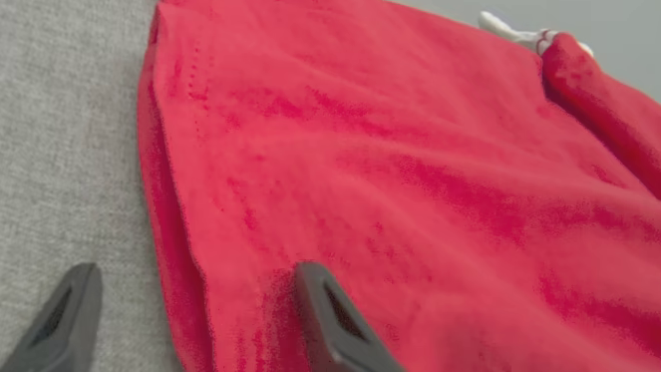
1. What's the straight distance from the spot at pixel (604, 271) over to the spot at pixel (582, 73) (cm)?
approximately 14.4 cm
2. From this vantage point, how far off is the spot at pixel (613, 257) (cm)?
approximately 17.5 cm
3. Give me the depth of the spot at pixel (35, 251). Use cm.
approximately 8.6 cm
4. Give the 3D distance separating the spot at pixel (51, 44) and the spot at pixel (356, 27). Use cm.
approximately 11.5 cm
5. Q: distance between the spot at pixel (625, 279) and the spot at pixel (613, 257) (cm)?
approximately 0.9 cm
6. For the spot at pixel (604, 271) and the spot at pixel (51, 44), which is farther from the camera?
the spot at pixel (604, 271)
